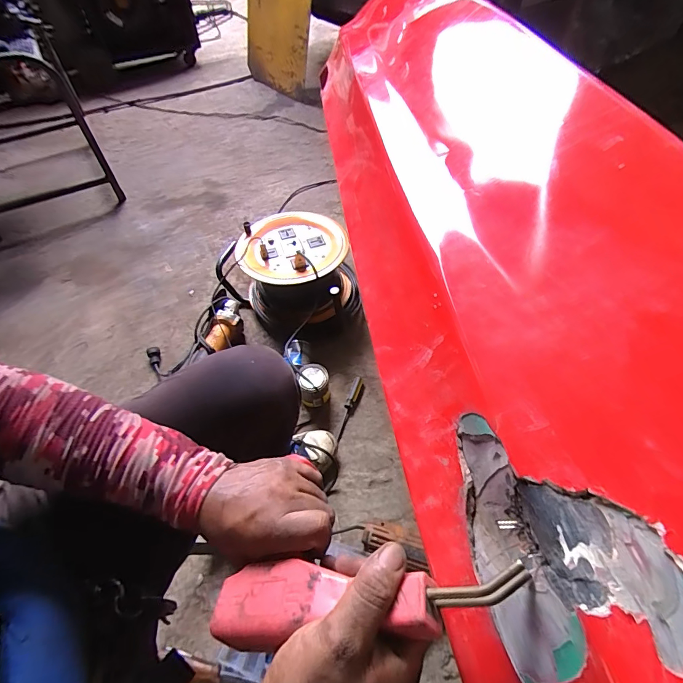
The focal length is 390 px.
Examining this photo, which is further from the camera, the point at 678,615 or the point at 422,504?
the point at 422,504

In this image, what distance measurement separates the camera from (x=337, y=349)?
3.318 ft

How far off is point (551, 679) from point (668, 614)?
0.242ft

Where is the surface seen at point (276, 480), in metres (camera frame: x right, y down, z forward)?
(-0.054, 0.116, 0.327)

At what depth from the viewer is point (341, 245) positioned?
102.5 cm

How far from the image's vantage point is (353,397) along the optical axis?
0.922 m

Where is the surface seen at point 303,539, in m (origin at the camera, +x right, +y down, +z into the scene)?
(-0.028, 0.146, 0.288)

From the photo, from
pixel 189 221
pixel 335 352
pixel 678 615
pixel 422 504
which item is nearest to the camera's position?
pixel 678 615

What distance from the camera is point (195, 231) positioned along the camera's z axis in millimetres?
1411

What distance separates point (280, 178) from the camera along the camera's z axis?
5.352ft

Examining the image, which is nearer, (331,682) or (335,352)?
(331,682)

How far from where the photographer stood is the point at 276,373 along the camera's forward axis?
41.6cm

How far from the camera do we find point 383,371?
380mm

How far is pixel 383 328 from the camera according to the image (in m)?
0.396

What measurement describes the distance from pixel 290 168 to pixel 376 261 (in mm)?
1454

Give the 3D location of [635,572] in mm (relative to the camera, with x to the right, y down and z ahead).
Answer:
(151, 118, 200)

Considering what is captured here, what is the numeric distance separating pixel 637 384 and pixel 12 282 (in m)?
1.722

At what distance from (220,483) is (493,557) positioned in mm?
221

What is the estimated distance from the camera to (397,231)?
0.404 m

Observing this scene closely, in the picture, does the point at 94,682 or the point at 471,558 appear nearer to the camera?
the point at 471,558

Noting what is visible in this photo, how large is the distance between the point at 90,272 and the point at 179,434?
123.9cm

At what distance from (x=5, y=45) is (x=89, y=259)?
68.9cm

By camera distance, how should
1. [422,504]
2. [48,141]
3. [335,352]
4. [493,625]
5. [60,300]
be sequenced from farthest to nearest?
1. [48,141]
2. [60,300]
3. [335,352]
4. [422,504]
5. [493,625]
